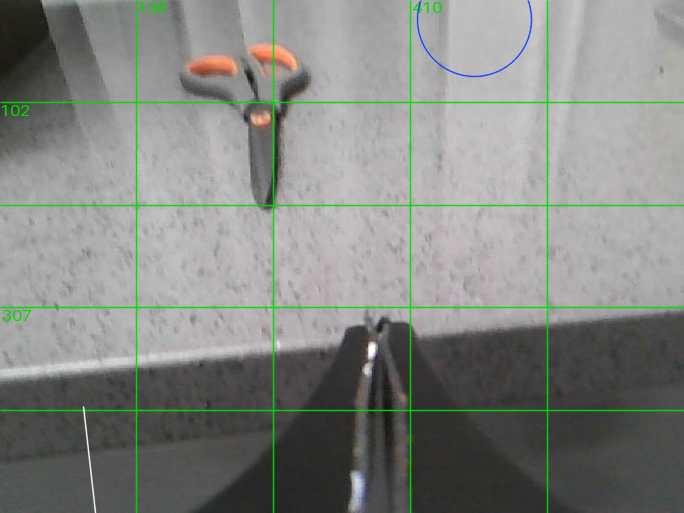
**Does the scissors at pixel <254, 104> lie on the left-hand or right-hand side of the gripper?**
Left

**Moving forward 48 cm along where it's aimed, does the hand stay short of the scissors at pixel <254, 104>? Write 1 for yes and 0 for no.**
0

